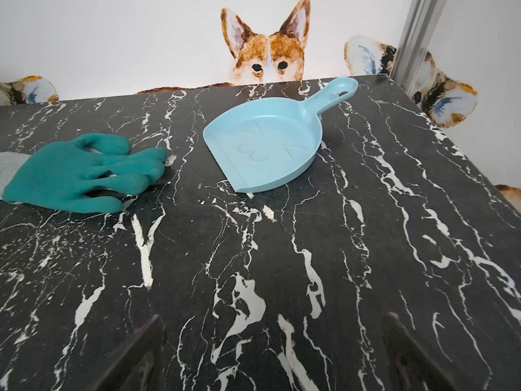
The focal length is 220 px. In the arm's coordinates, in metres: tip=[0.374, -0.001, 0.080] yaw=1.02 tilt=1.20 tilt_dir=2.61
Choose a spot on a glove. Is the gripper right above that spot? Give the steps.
Glove: pixel (48, 179)
Going straight down, the gripper lands at: (280, 359)
Offset right in the image ≈ -0.244 m
Offset up in the image ≈ 0.143 m
Image right, in the arm's axes = (cos(yaw), sin(yaw)) = (cos(1.02), sin(1.02)) = (0.523, 0.852)
Image up, in the arm's axes = (-sin(yaw), cos(yaw)) = (-0.852, 0.523)
Move = offset right * image right + offset up * image up = -0.244 * (0.523, 0.852) + 0.143 * (-0.852, 0.523) = (-0.249, -0.133) m
Goal = tip + move = (0.374, -0.001) + (-0.249, -0.133) = (0.125, -0.134) m
Distance to move = sqrt((-0.249)^2 + (-0.133)^2) = 0.282 m
Lined up (within 0.02 m)? 0.282 >= 0.02, so no
